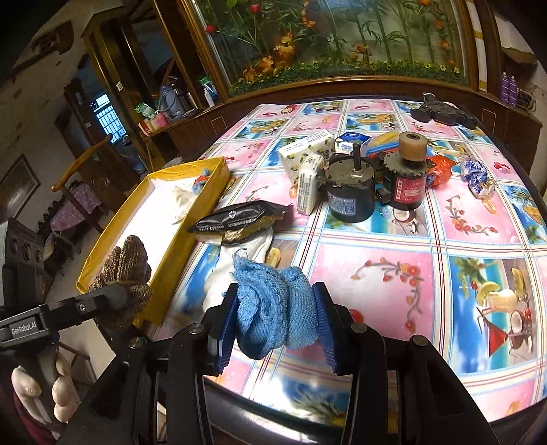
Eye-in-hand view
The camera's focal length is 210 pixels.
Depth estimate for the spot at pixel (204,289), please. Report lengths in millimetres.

256

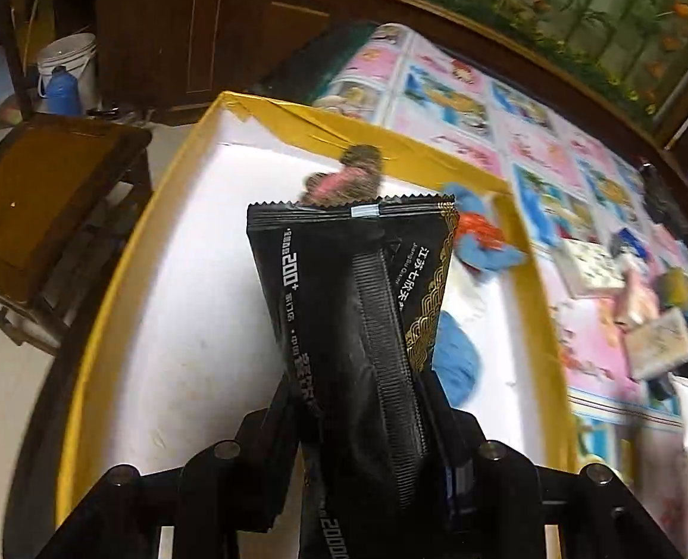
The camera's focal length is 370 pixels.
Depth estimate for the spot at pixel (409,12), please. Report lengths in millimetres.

1005

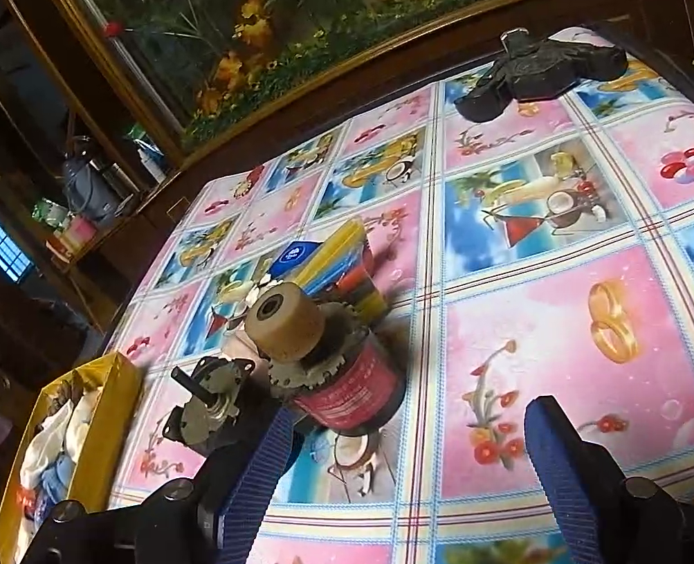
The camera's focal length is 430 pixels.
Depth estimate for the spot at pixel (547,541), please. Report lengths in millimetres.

146

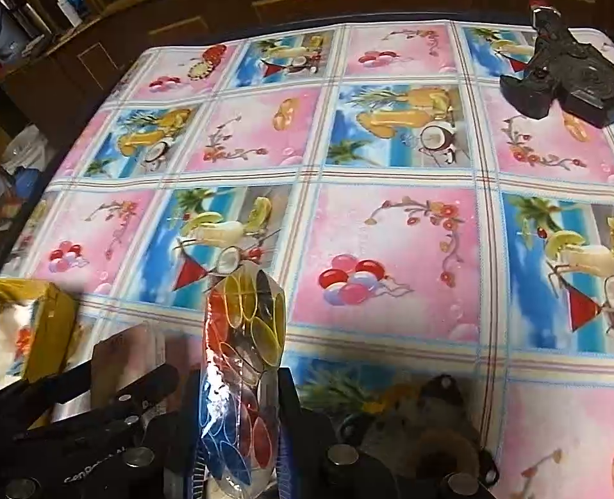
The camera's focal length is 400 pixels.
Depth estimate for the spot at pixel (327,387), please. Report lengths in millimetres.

258

